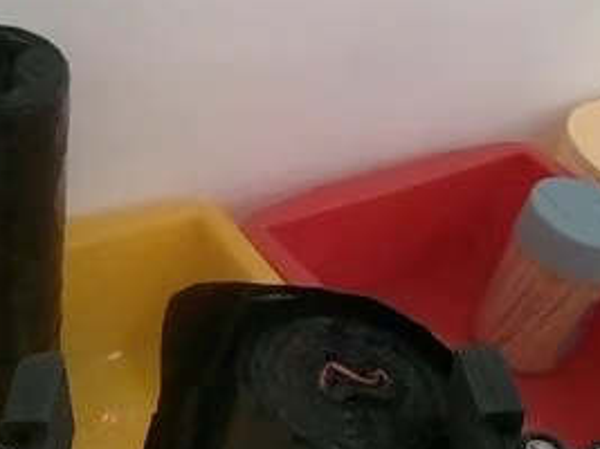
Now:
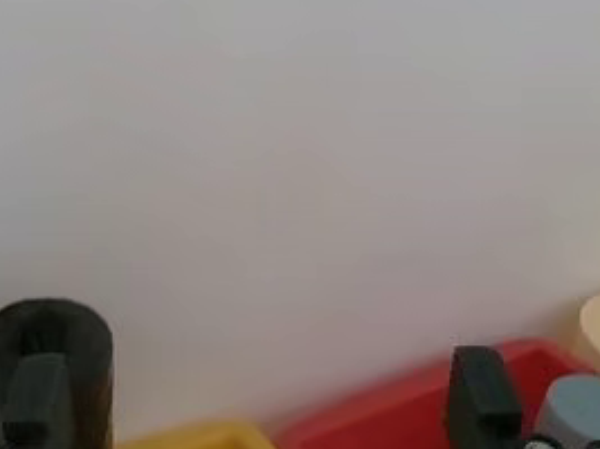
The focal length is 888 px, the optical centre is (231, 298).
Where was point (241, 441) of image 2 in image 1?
[206, 223]
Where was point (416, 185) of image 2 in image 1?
out of view
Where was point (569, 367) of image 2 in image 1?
[553, 171]
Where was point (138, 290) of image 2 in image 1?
[99, 34]
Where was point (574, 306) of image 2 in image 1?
[559, 112]
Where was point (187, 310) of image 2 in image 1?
[154, 65]
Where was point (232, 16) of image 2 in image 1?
out of view
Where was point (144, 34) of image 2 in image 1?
out of view
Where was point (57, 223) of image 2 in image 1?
out of view
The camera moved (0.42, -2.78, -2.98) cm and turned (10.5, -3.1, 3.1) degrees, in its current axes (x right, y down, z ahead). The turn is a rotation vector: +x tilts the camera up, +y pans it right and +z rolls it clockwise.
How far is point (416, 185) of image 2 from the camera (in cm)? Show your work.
Same point in image 1: out of view, so can't triangulate
Depth ≈ 39.2 cm
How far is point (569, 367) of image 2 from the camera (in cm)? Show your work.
Same point in image 1: (553, 171)
Lens distortion: small
Without the rotation = (553, 171) rotated by (-10.5, 3.1, -3.1) degrees = (602, 315)
Parallax in y = 315 - 367 = -52 px
Pixels from centre = 315 - 298 = 17 px
Depth = (focal length · move down - pixels from centre · move ahead) / parallax = (888 · (-2.78) - 17 · (-2.98)) / (-52) = (-2468.64 - (-50.66)) / (-52) = -2417.98 / (-52) = 46.5 cm
